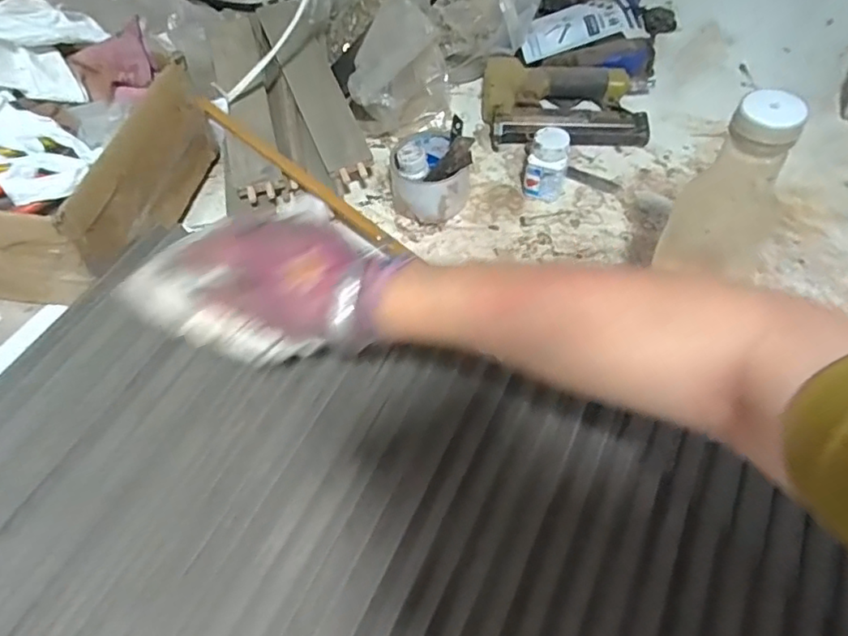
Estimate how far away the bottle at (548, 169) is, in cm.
62.2
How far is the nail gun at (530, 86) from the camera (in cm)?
72.3
